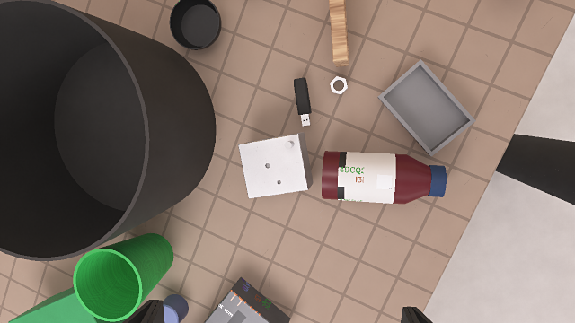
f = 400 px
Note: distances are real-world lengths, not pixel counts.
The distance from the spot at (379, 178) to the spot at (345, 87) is 10.0 centimetres.
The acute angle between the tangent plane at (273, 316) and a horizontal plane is 90 degrees.
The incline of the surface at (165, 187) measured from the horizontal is 89 degrees.
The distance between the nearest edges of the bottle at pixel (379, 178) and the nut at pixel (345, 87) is 5.7 centimetres.
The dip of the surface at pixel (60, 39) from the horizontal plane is 89 degrees.
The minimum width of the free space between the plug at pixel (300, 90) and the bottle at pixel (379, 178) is 3.2 centimetres.
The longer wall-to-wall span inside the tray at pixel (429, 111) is 7.0 centimetres.
